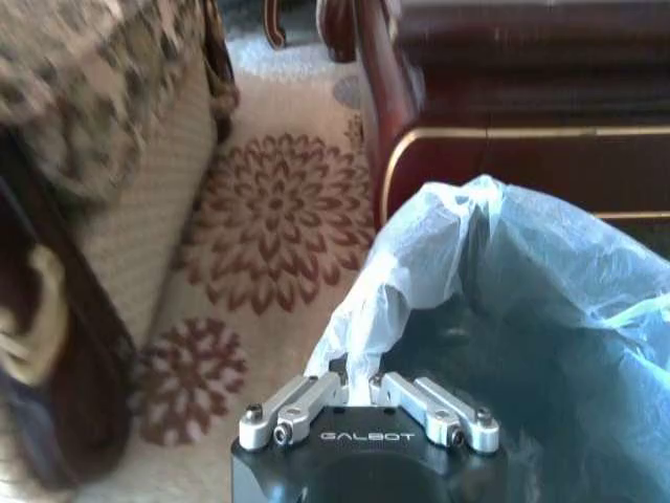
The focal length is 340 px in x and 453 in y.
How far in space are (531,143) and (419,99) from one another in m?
0.129

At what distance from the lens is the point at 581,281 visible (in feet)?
0.740

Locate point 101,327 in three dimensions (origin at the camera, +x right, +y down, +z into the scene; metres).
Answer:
(-0.339, 0.080, 0.478)

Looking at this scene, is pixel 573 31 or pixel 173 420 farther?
pixel 173 420

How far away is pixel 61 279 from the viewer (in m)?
0.406

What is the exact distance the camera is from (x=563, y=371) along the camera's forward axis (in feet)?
0.780

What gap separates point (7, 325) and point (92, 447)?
0.671 ft

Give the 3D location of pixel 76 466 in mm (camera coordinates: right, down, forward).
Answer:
(-379, 233, 485)

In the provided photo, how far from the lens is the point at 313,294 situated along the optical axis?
2.399 feet

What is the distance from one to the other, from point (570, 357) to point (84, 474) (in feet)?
2.090

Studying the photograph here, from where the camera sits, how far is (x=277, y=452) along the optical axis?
122 mm

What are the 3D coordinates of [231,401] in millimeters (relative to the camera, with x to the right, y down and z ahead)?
(-190, 199, 599)

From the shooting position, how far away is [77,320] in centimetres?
43.1

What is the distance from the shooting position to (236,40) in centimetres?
152.0

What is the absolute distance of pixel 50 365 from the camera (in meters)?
0.398

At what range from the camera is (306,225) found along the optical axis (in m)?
0.847

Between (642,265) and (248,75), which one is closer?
(642,265)

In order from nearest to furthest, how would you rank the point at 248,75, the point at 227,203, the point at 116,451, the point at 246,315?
the point at 116,451, the point at 246,315, the point at 227,203, the point at 248,75

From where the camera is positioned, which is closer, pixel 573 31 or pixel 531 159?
pixel 573 31

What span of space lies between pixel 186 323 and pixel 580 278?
2.194 ft

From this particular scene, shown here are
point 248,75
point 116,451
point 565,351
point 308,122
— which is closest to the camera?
point 565,351

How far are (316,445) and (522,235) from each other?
7.17 inches

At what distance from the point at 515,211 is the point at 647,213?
1.152 ft
